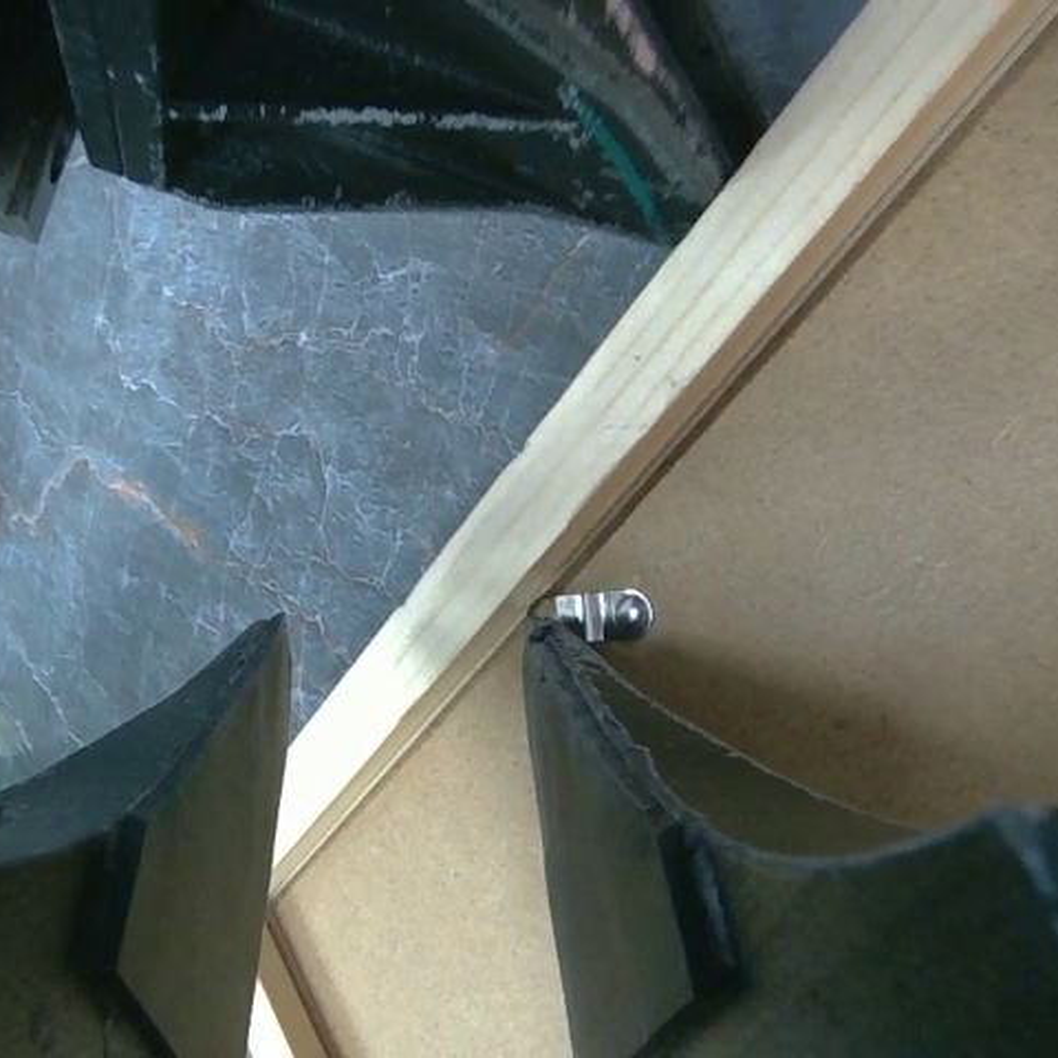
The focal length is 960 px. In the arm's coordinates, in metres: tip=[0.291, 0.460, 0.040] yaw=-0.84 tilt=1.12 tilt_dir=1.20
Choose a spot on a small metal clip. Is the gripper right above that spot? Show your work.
Small metal clip: at (605, 616)
Where the gripper would land: (454, 636)
Offset right in the picture ≈ 0.025 m
Offset up in the picture ≈ 0.003 m
Picture right, in the arm's axes = (cos(yaw), sin(yaw)) = (cos(-0.84), sin(-0.84)) = (0.667, -0.745)
Picture up, in the arm's axes = (-sin(yaw), cos(yaw)) = (0.745, 0.667)
Move = offset right × picture right + offset up × picture up = 0.025 × (0.667, -0.745) + 0.003 × (0.745, 0.667) = (0.019, -0.017) m
Goal = tip + move = (0.291, 0.460) + (0.019, -0.017) = (0.310, 0.443) m
Length of the move = √(0.019² + (-0.017)²) = 0.025 m
Lined up (within 0.02 m)? 0.025 ≥ 0.02, so no
